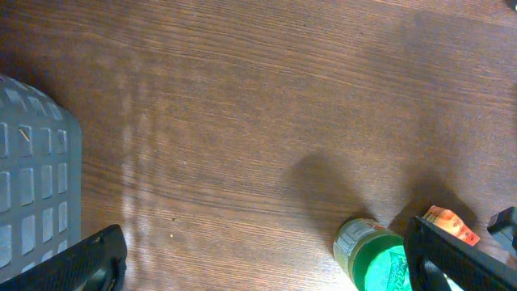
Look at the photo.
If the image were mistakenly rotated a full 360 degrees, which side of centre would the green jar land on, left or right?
Right
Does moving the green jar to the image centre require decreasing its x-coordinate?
Yes
